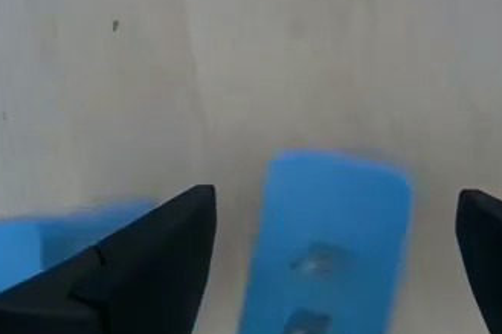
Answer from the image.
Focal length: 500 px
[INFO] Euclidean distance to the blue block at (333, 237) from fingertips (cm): 2.1
